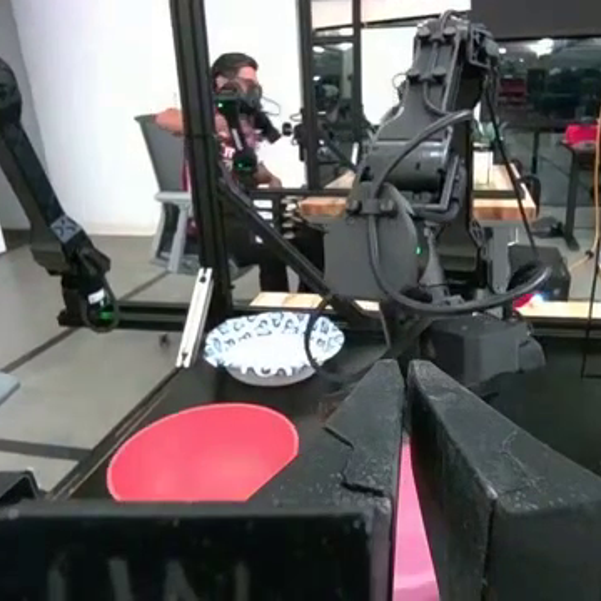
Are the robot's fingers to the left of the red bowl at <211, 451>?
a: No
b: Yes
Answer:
a: No
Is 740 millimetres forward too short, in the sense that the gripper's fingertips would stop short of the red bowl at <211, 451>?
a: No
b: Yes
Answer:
a: No
